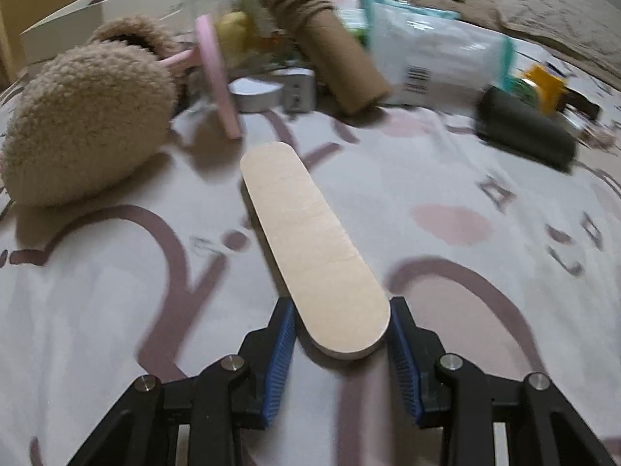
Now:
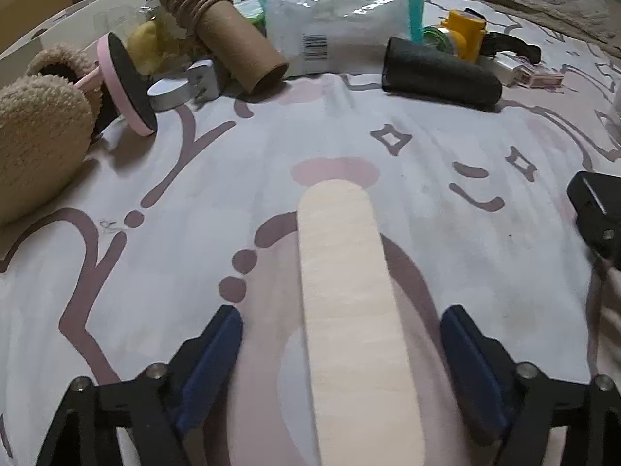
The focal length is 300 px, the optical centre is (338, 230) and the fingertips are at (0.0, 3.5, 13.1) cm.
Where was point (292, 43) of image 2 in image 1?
[395, 70]
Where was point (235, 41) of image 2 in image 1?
[342, 56]
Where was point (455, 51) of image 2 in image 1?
[539, 106]
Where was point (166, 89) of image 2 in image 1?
[256, 91]
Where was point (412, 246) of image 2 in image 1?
[524, 305]
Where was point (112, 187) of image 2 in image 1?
[196, 193]
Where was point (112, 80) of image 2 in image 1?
[214, 69]
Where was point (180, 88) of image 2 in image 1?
[272, 92]
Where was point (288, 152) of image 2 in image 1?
[406, 192]
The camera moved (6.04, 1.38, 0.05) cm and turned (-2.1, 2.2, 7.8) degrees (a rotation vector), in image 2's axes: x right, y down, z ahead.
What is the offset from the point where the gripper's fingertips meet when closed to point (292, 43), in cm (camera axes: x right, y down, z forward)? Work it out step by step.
Same point in image 1: (395, 70)
Lens distortion: too large to triangulate
Depth by eye ≈ 22.2 cm
Right of the camera ≈ -4.0 cm
Down from the camera ≈ -16.3 cm
From the fingertips = (right, down, depth) - fingertips = (-4.0, -16.3, 22.2) - (0.0, 3.5, 13.1) = (-4.0, -19.8, 9.1) cm
Between the fingers? no
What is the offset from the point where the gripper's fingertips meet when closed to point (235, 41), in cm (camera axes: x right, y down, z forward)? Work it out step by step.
Same point in image 1: (342, 56)
Lens distortion: too large to triangulate
Depth by eye ≈ 19.7 cm
Right of the camera ≈ -8.4 cm
Down from the camera ≈ -15.3 cm
From the fingertips = (right, down, depth) - fingertips = (-8.4, -15.3, 19.7) - (0.0, 3.5, 13.1) = (-8.4, -18.8, 6.6) cm
Between the fingers? no
